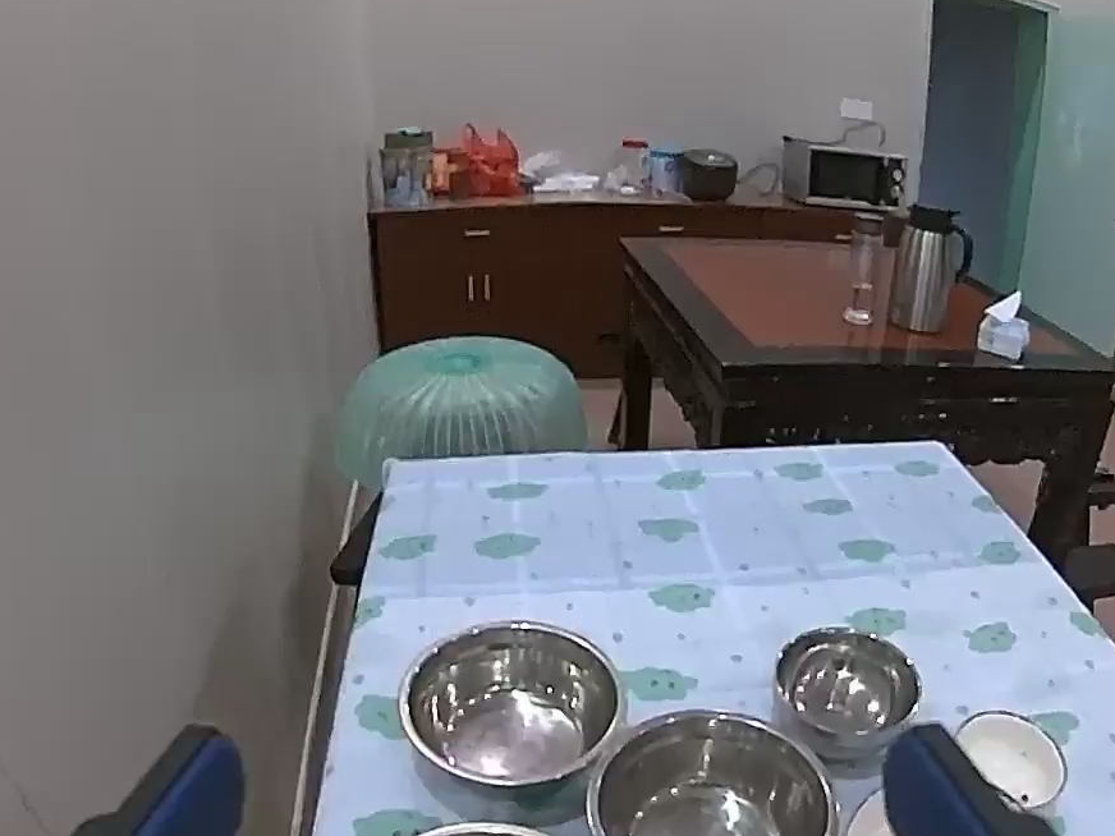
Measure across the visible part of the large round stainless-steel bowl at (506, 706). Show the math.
Actual span ≈ 17.6 cm
Edge pixels: (399, 707), (622, 707)
Span in the image = 622 − 399 = 223 px
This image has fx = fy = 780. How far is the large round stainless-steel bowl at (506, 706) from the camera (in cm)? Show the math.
Distance from the camera = focal length × actual span ÷ span in the image = 780 × 17.6 ÷ 223 = 61.6 cm
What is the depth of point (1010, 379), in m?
1.325
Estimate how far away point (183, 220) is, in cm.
92.8
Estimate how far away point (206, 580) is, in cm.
99.9
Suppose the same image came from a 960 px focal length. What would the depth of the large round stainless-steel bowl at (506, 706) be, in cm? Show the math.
Distance from the camera = focal length × actual span ÷ span in the image = 960 × 17.6 ÷ 223 = 75.8 cm
